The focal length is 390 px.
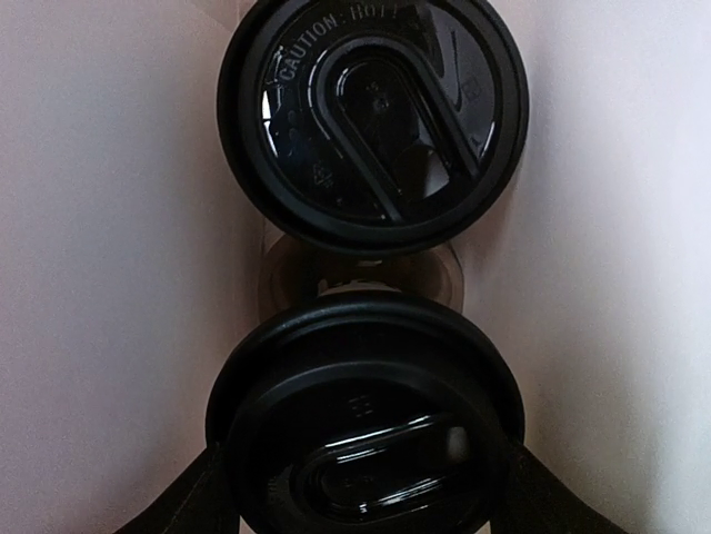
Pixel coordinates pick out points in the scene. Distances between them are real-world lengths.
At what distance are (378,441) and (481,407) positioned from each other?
0.076 ft

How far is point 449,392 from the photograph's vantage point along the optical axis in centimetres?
7.6

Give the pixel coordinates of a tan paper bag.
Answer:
(100, 223)

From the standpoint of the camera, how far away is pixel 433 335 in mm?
88

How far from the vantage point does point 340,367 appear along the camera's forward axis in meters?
0.077

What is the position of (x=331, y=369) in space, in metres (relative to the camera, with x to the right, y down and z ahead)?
(-0.005, 0.020, 0.077)

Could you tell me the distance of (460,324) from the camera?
3.50 inches

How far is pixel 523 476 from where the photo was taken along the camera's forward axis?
0.070 meters

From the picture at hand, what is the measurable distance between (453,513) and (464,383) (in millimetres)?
34

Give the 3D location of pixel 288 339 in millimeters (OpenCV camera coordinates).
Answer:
(-16, 16, 88)

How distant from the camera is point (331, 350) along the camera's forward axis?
0.081 m

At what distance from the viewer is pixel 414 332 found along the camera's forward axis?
88 mm

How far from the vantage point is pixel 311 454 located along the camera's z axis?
80 mm

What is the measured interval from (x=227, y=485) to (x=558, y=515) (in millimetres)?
74

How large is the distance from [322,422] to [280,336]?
0.071 feet
